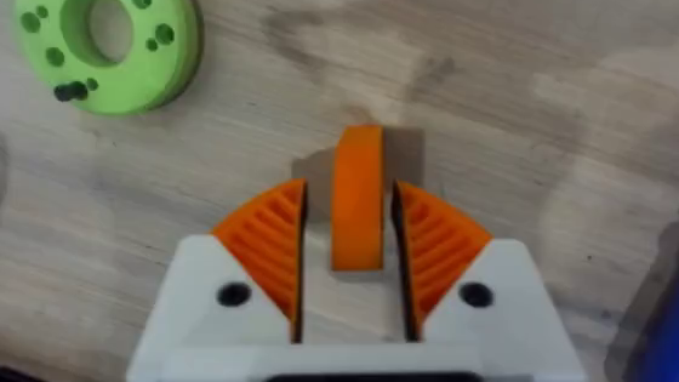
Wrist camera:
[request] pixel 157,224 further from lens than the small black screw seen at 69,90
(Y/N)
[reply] Y
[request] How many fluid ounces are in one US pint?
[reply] 16 fluid ounces
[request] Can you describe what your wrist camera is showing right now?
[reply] I'm looking down at a pale, wood-grained surface with some darker smudges on it. My white gripper with orange ribbed fingers is at the bottom, with an orange block between the fingers. A green ring-shaped part with holes is at the upper left, and part of something blue shows at the lower right edge.
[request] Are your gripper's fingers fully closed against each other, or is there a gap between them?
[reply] There's a gap between them
